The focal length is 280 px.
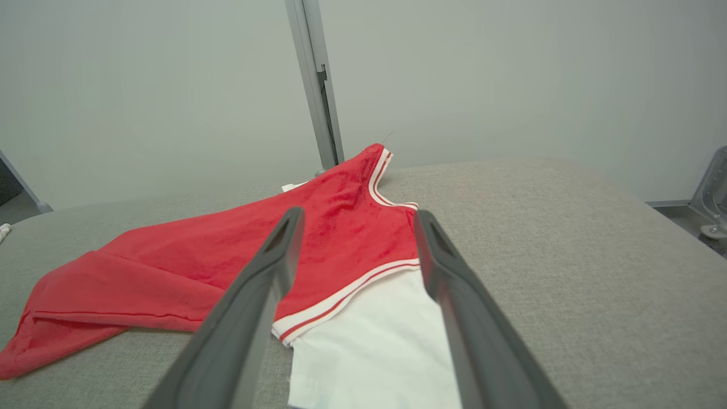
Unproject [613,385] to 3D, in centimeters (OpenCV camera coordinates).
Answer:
(15.2, 11.2, 15.9)

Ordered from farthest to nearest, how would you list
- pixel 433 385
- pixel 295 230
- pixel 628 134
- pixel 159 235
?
pixel 628 134
pixel 159 235
pixel 433 385
pixel 295 230

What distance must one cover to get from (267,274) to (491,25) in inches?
26.55

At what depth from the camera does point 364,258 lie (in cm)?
25.9

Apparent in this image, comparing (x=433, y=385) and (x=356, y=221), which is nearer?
(x=433, y=385)

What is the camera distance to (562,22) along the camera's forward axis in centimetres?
54.0

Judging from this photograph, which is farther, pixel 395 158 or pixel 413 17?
pixel 395 158

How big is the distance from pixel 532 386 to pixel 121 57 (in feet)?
2.965

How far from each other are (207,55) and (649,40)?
0.947m

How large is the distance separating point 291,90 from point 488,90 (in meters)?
0.450

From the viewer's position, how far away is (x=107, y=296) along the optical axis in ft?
0.752

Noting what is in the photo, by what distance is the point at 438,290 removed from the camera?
0.273 ft

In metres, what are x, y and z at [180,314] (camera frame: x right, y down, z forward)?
(-0.146, 0.090, 0.218)

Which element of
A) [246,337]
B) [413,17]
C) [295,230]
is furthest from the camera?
[413,17]

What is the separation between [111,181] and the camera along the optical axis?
2.630 ft

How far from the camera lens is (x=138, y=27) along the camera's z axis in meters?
0.589

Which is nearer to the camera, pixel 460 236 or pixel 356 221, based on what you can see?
pixel 460 236

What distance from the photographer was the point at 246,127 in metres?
0.697

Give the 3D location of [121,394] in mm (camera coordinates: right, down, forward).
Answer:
(-174, 139, 189)

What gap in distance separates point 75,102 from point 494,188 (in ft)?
3.260

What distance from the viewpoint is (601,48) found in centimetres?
55.6

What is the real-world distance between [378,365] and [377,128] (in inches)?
22.85

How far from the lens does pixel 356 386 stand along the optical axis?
0.173 meters
